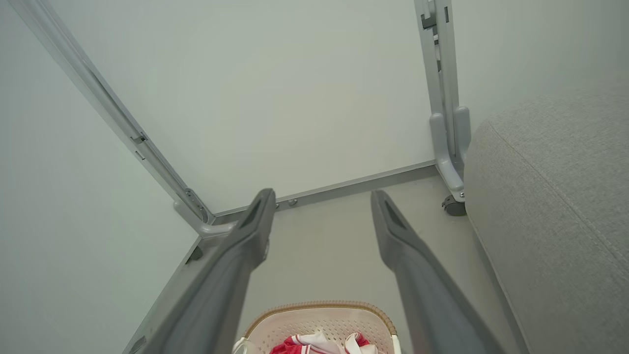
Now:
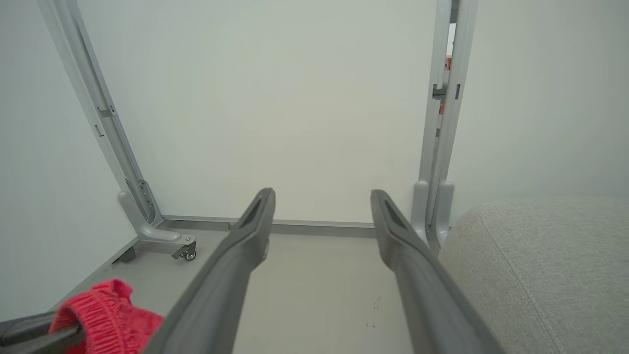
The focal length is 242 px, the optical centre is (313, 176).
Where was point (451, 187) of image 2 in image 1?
[465, 111]
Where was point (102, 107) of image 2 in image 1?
[134, 136]
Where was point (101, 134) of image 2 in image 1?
[143, 158]
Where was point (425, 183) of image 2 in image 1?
[440, 115]
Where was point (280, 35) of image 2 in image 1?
[264, 18]
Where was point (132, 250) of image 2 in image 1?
[198, 248]
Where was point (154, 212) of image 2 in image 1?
[206, 213]
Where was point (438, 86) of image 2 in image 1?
[426, 16]
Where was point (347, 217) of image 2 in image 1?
[373, 169]
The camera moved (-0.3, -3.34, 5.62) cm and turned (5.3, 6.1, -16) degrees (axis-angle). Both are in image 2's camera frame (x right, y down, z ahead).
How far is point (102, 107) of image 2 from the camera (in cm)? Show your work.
In image 1: (134, 136)
Lens distortion: too large to triangulate
Depth by eye ≈ 71.8 cm
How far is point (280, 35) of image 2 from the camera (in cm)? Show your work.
In image 1: (264, 18)
Lens distortion: small
Corrected for the turn = (264, 18) rotated by (-5.3, -6.1, 16) degrees = (282, 35)
Disparity in x = 282 − 280 = 2 px, too small to triangulate
Depth by eye ≈ 59.0 cm
